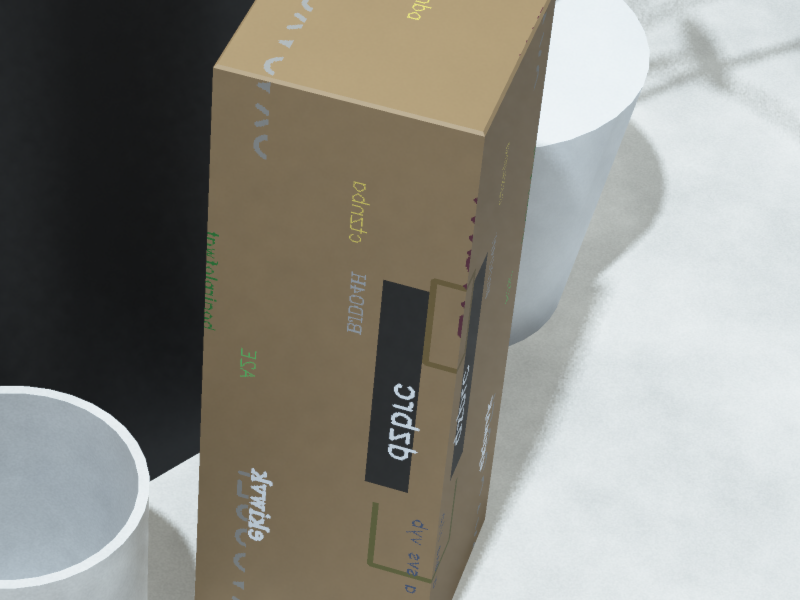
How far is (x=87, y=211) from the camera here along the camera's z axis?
0.78 meters

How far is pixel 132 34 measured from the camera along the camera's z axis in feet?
2.45

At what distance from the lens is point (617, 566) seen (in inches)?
33.85

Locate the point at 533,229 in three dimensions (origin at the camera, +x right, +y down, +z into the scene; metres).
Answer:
(0.043, -0.023, 0.883)

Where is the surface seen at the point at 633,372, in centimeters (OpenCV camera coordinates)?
(7.9, 2.5, 92.7)

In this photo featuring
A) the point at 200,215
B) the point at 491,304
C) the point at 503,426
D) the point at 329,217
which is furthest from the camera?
the point at 503,426

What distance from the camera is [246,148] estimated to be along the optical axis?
27.85 inches

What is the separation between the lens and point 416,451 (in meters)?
0.76

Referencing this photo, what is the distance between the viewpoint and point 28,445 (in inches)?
31.09

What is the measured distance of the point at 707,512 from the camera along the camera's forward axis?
0.88 meters

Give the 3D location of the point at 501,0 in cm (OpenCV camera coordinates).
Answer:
(2.7, -7.9, 72.3)

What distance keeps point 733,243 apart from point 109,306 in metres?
0.27

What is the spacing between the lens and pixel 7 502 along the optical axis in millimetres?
805

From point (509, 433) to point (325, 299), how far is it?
0.18m

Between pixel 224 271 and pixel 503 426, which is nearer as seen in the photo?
pixel 224 271

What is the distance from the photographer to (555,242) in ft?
2.94

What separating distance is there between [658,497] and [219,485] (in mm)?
164

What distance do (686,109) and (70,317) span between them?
327mm

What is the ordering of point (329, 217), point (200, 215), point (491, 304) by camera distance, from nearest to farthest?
point (329, 217) → point (491, 304) → point (200, 215)

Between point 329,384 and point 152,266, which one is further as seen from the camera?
point 152,266

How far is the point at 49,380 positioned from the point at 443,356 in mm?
136

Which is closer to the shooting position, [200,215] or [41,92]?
[41,92]
